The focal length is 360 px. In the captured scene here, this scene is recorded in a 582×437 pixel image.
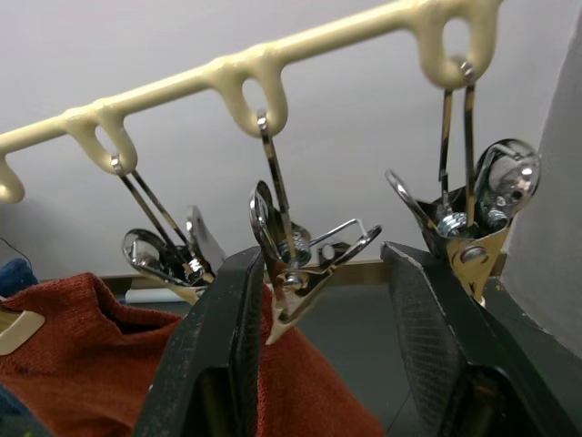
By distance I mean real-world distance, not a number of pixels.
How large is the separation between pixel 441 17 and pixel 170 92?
0.246 ft

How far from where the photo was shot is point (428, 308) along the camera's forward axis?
0.073 m

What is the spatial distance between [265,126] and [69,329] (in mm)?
96

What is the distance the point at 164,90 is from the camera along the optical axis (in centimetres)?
10.0

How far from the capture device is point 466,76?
0.084 meters

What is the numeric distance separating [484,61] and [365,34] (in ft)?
0.095

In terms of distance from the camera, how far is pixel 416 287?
8.1cm

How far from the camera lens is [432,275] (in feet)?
0.251

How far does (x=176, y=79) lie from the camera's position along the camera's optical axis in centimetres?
9.9

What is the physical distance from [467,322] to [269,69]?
7.5cm

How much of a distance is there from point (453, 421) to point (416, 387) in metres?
0.016

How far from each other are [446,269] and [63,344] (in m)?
0.126

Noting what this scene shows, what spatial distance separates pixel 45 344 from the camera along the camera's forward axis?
0.393 ft

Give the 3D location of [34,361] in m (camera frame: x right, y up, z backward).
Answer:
(-0.088, -0.050, -0.120)

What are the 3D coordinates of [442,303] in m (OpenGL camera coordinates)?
(0.029, -0.017, -0.069)

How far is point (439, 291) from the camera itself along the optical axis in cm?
7.2

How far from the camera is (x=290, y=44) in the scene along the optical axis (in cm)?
9.1

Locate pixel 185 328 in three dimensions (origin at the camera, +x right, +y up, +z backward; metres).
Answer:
(-0.020, -0.021, -0.067)
